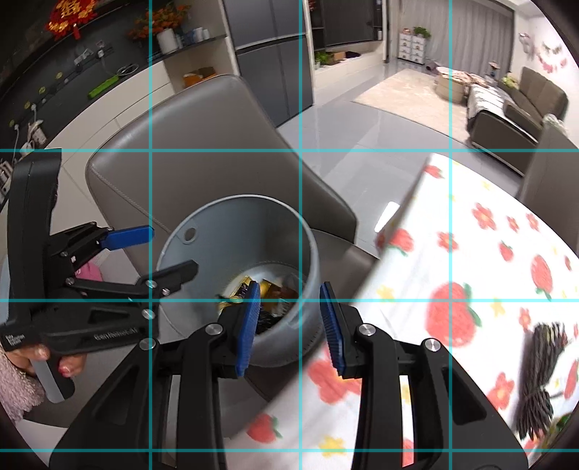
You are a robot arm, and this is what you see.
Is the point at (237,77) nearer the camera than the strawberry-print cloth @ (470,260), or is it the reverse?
the strawberry-print cloth @ (470,260)

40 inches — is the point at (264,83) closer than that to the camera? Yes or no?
no

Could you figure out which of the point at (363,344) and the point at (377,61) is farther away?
the point at (377,61)

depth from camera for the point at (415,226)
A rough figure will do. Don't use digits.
ten inches

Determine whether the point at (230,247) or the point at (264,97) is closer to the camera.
the point at (230,247)

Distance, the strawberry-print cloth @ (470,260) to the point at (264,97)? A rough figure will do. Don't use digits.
seventy inches

